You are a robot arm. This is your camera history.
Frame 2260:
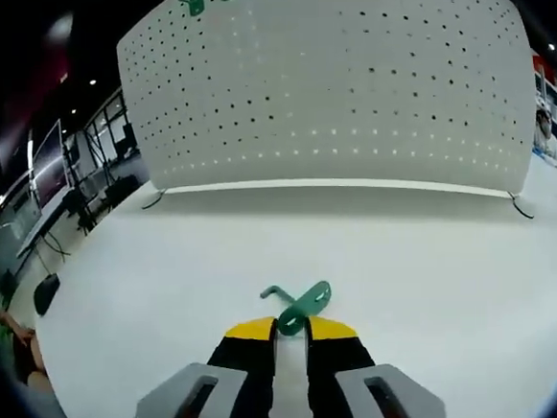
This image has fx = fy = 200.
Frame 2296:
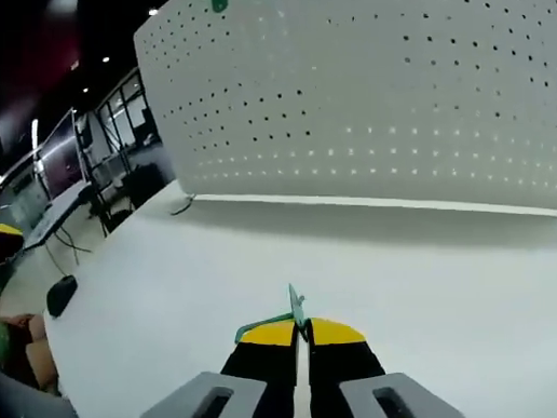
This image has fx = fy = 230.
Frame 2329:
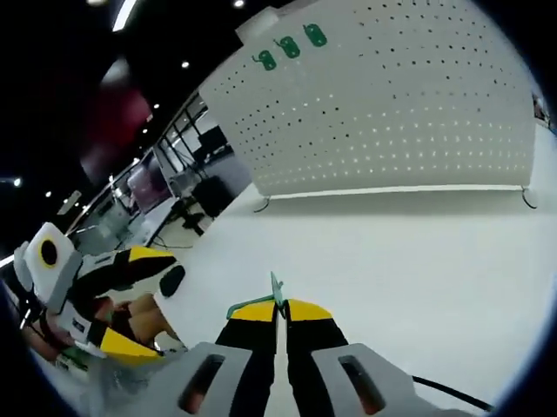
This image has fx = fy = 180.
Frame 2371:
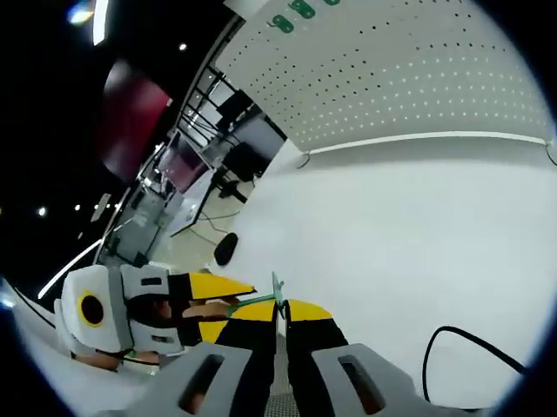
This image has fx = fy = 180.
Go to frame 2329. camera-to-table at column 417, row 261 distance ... 7 in
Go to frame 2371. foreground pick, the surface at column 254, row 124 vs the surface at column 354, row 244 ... the surface at column 354, row 244
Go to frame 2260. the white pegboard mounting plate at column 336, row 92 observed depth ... 8 in
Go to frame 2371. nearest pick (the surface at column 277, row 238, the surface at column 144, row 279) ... the surface at column 144, row 279
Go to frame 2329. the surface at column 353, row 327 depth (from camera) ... 7 in
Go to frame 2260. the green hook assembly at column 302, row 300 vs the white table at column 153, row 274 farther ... the white table
